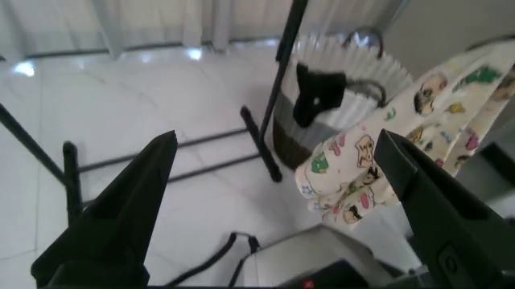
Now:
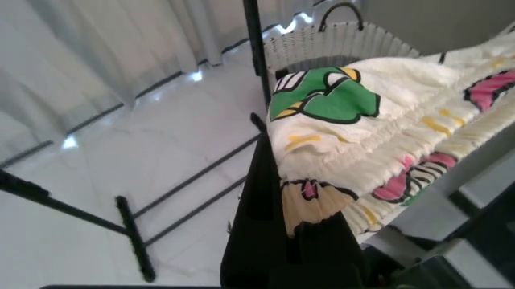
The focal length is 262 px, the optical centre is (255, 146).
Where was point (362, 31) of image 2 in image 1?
[379, 60]
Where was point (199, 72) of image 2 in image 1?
[200, 51]
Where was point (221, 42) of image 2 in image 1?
[232, 32]
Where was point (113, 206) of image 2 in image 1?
[60, 151]
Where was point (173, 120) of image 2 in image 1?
[158, 86]
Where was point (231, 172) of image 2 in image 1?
[205, 157]
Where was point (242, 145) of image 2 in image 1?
[223, 134]
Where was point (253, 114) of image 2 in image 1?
[244, 107]
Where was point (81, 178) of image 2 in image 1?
[26, 110]
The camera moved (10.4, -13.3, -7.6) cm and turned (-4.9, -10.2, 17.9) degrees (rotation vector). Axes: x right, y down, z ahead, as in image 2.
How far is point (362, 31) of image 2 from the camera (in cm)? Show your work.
In image 1: (379, 60)
Lens distortion: small
Without the rotation = (379, 60) rotated by (4.9, 10.2, -17.9) degrees = (405, -23)
Disparity in y = -23 - 31 = -54 px
Pixels from centre = -23 - 146 = -169 px
Depth = (focal length * move down - pixels from centre * move ahead) / disparity = (262 * (-13.3) - (-169) * (-7.6)) / (-54) = (-3484.6 - 1284.4) / (-54) = -4769 / (-54) = 88.3 cm
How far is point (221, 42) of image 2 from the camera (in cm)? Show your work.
In image 1: (232, 32)
Lens distortion: small
Without the rotation = (232, 32) rotated by (4.9, 10.2, -17.9) degrees = (240, 12)
Disparity in y = 12 - 42 = -30 px
Pixels from centre = 12 - 146 = -134 px
Depth = (focal length * move down - pixels from centre * move ahead) / disparity = (262 * (-13.3) - (-134) * (-7.6)) / (-30) = (-3484.6 - 1018.4) / (-30) = -4503 / (-30) = 150.1 cm
